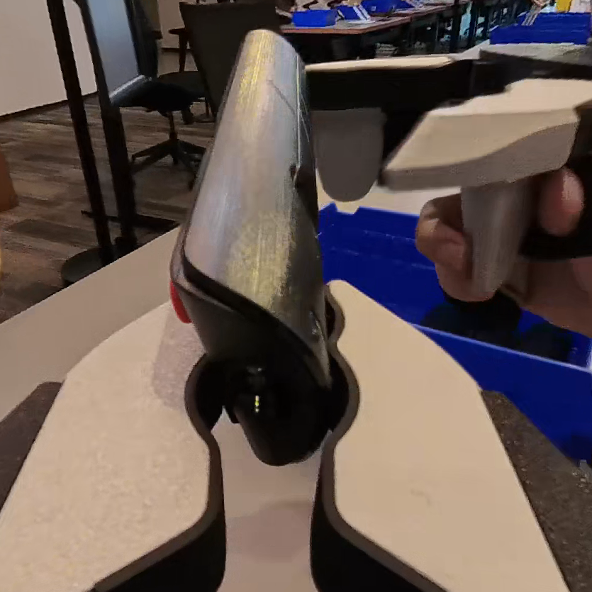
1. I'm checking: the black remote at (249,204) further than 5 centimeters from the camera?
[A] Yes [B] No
A
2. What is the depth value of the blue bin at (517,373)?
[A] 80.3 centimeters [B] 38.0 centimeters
B
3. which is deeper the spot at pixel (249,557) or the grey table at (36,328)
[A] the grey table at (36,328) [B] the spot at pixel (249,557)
A
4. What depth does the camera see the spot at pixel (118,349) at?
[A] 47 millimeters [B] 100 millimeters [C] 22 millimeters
B
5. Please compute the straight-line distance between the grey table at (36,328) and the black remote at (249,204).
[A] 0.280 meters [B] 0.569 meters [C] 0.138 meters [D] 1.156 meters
B
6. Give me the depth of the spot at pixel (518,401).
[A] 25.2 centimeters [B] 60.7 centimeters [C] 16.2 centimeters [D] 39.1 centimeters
D
